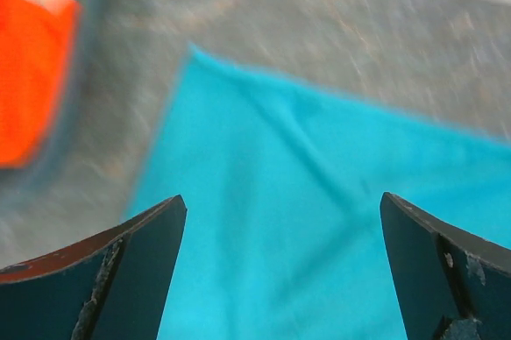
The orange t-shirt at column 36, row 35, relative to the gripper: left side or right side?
left
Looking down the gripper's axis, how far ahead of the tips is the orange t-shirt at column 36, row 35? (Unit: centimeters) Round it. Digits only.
16
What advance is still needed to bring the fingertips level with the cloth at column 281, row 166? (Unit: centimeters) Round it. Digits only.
12
